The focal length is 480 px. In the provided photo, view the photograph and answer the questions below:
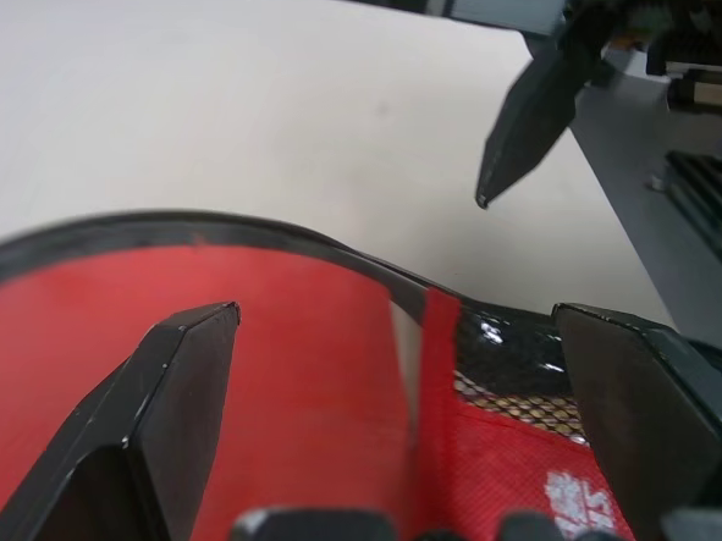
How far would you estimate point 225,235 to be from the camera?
20.0cm

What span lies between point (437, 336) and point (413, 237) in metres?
0.072

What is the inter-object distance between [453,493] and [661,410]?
0.068 m

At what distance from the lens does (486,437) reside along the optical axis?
134mm

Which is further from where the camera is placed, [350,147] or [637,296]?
[350,147]

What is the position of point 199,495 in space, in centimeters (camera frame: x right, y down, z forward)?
(-2.5, 3.5, 7.5)

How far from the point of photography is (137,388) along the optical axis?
64 millimetres

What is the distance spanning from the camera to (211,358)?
0.086 meters

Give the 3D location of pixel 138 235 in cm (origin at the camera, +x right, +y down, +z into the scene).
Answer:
(-8.9, -1.4, 19.2)

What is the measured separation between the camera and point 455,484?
0.124m

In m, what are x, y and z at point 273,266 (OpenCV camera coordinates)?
(-0.034, -0.001, 0.189)

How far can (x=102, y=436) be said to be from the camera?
58 mm

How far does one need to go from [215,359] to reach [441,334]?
3.59 inches

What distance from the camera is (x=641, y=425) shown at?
73 millimetres

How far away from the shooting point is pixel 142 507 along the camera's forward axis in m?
0.061

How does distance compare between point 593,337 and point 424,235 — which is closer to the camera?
point 593,337

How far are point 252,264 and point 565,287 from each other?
138mm

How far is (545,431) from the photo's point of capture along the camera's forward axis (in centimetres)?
13.6

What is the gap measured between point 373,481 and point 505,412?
0.143 feet

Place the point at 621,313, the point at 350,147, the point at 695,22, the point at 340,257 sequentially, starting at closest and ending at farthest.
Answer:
the point at 621,313 → the point at 695,22 → the point at 340,257 → the point at 350,147

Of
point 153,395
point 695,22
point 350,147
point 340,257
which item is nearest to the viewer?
point 153,395
